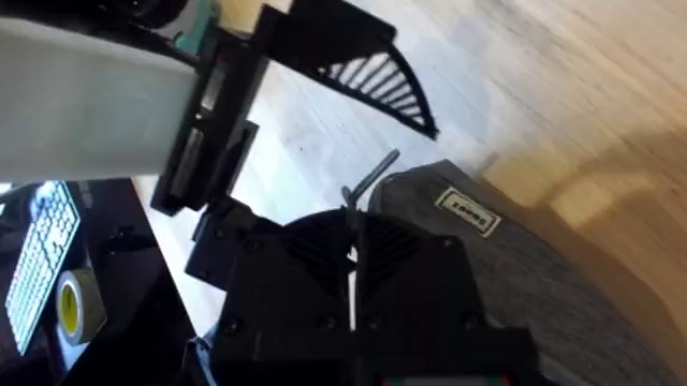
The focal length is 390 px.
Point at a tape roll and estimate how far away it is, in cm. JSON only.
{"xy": [82, 316], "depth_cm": 56.7}
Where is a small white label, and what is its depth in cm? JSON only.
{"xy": [454, 202], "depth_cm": 25.2}
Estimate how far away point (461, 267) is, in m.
0.13
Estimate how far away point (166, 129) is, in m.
0.19
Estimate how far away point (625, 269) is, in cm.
23.7
